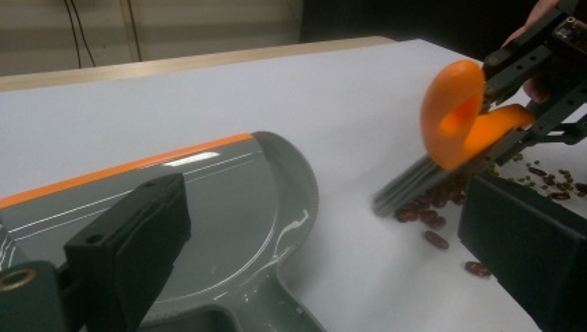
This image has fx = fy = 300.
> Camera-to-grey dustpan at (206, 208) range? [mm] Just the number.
202
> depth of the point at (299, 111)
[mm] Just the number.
328
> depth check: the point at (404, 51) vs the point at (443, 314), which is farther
point at (404, 51)
